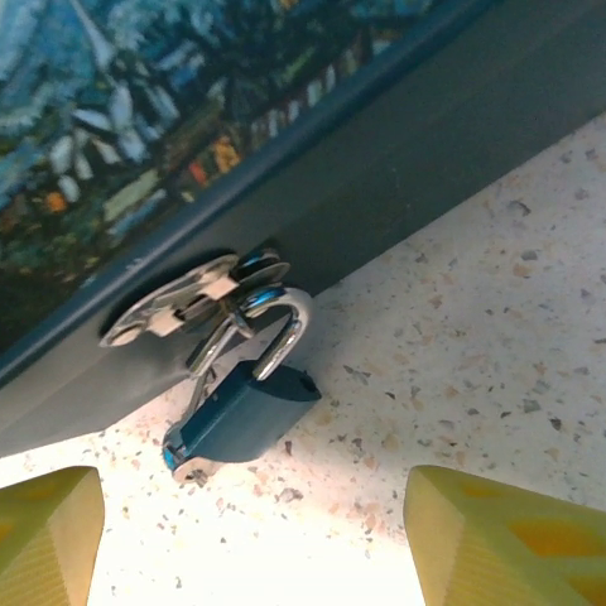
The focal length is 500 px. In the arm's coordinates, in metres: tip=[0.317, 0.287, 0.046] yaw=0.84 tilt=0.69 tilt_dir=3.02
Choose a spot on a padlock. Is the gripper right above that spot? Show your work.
Padlock: at (241, 410)
Where the gripper would land: (310, 457)
Gap right in the picture ≈ -0.006 m
Gap up in the picture ≈ 0.014 m
Picture right, in the arm's axes = (cos(yaw), sin(yaw)) = (cos(0.84), sin(0.84)) = (0.667, 0.745)
Picture up, in the arm's axes = (-sin(yaw), cos(yaw)) = (-0.745, 0.667)
Move = gap right * picture right + gap up * picture up = -0.006 * (0.667, 0.745) + 0.014 * (-0.745, 0.667) = (-0.014, 0.005) m
New position = tip + move = (0.317, 0.287) + (-0.014, 0.005) = (0.303, 0.292) m
Length of the move = sqrt((-0.014)^2 + 0.005^2) = 0.015 m
Lined up (within 0.02 m)? 0.015 < 0.02, so yes
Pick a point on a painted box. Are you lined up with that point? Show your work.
Painted box: at (29, 139)
Where the gripper would land: (310, 457)
Gap right in the picture ≈ -0.011 m
Gap up in the picture ≈ 0.054 m
Picture right, in the arm's axes = (cos(yaw), sin(yaw)) = (cos(0.84), sin(0.84)) = (0.667, 0.745)
Picture up, in the arm's axes = (-sin(yaw), cos(yaw)) = (-0.745, 0.667)
Move = gap right * picture right + gap up * picture up = -0.011 * (0.667, 0.745) + 0.054 * (-0.745, 0.667) = (-0.048, 0.028) m
New position = tip + move = (0.317, 0.287) + (-0.048, 0.028) = (0.269, 0.315) m
Length of the move = sqrt((-0.048)^2 + 0.028^2) = 0.056 m
Lined up (within 0.02 m)? 0.056 >= 0.02, so no
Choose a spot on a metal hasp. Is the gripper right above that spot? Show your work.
Metal hasp: at (187, 303)
Where the gripper would land: (310, 457)
Gap right in the picture ≈ 0.005 m, ignoring height (the point only appears left of the landing spot because of the viewpoint)
Gap up in the picture ≈ 0.033 m
Picture right, in the arm's axes = (cos(yaw), sin(yaw)) = (cos(0.84), sin(0.84)) = (0.667, 0.745)
Picture up, in the arm's axes = (-sin(yaw), cos(yaw)) = (-0.745, 0.667)
Move = gap right * picture right + gap up * picture up = 0.005 * (0.667, 0.745) + 0.033 * (-0.745, 0.667) = (-0.021, 0.026) m
New position = tip + move = (0.317, 0.287) + (-0.021, 0.026) = (0.296, 0.313) m
Length of the move = sqrt((-0.021)^2 + 0.026^2) = 0.033 m
Lined up (within 0.02 m)? 0.033 >= 0.02, so no
